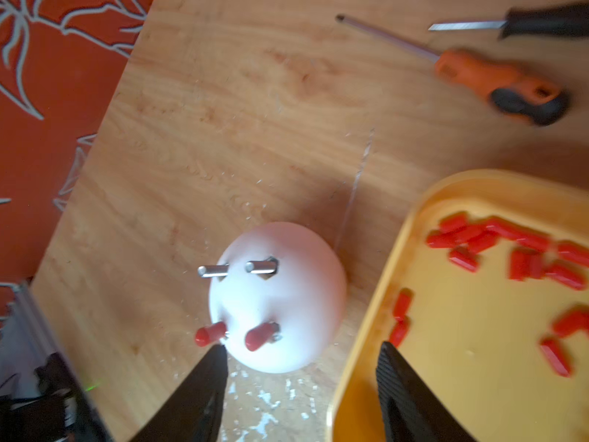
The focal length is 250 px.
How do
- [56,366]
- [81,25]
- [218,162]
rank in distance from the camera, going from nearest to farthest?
[218,162], [56,366], [81,25]

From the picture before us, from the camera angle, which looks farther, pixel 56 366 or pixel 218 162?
pixel 56 366

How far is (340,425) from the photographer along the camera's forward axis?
0.19 metres

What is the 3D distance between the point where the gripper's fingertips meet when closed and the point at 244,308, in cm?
9.0

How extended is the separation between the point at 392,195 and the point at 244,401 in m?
0.28

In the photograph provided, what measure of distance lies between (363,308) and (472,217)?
0.13 meters

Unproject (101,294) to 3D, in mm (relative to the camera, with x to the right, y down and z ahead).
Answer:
(-337, 120, 446)

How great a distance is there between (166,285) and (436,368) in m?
0.36

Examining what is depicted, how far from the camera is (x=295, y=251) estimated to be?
190 mm

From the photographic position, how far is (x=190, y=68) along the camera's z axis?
17.01 inches

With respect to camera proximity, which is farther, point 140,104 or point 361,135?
point 140,104

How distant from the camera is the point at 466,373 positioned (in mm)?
209

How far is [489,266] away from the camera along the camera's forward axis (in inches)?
8.30

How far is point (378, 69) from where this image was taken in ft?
0.93

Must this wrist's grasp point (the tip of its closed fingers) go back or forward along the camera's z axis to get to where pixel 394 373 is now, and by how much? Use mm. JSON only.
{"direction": "back", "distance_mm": 17}

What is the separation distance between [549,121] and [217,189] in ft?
1.19

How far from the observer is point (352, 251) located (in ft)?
0.88

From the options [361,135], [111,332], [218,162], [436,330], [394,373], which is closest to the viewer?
[394,373]

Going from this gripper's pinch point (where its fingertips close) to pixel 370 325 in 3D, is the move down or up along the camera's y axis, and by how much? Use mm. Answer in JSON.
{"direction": "down", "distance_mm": 26}

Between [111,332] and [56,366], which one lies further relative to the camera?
[56,366]

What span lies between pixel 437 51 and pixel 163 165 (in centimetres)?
42.0

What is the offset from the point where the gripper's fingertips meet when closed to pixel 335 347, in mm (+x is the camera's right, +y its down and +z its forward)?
(40, 75, 165)

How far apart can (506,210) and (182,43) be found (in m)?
0.54

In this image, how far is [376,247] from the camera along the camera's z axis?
257 mm

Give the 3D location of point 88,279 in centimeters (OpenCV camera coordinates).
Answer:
(-37.8, 9.9, 46.9)

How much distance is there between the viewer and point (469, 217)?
0.22 metres

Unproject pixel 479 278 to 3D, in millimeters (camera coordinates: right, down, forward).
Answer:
(163, 47, 213)
